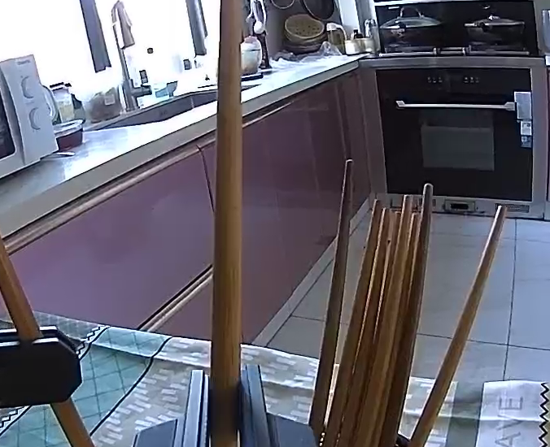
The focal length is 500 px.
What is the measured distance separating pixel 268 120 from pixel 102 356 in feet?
3.931

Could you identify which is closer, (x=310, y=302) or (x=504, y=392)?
(x=504, y=392)

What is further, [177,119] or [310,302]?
[310,302]

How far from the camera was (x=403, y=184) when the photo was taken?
2.499m

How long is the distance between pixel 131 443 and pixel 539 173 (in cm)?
230.8

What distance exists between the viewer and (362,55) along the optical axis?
2.457 m

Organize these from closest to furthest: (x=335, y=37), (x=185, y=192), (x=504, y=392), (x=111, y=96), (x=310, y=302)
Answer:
(x=504, y=392)
(x=185, y=192)
(x=111, y=96)
(x=310, y=302)
(x=335, y=37)

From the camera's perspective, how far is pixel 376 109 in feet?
7.829

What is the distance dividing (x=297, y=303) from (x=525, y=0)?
75.81 inches

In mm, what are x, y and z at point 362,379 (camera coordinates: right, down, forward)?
(41, 70, 218)

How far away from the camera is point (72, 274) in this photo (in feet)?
2.843

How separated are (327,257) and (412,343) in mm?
1876

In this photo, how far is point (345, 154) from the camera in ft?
7.416

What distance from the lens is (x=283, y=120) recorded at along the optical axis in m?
1.667

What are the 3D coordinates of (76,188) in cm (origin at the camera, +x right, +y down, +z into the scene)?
(-36.4, -6.8, 87.4)

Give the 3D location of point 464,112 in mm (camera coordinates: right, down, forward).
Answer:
(902, -529, 2207)

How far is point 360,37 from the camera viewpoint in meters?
2.645

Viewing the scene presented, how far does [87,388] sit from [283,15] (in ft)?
8.721

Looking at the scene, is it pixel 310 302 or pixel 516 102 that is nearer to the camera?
pixel 310 302

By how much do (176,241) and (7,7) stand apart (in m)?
1.023

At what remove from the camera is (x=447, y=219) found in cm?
237.7

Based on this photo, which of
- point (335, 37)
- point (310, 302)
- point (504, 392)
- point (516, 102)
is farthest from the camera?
point (335, 37)

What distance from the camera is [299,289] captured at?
6.059ft
